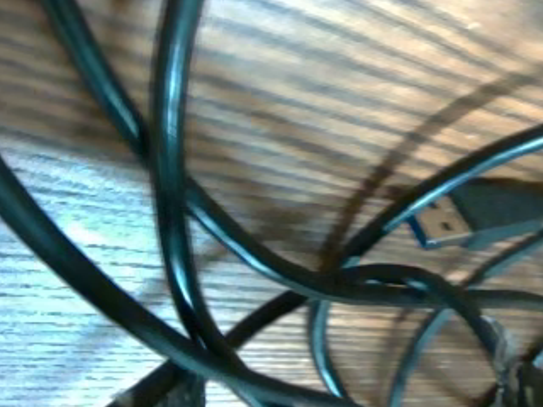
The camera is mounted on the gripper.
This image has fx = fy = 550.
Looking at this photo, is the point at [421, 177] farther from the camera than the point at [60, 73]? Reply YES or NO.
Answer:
YES.
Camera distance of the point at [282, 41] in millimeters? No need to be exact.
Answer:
103 millimetres.
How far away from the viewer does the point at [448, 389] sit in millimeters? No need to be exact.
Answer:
181 millimetres.
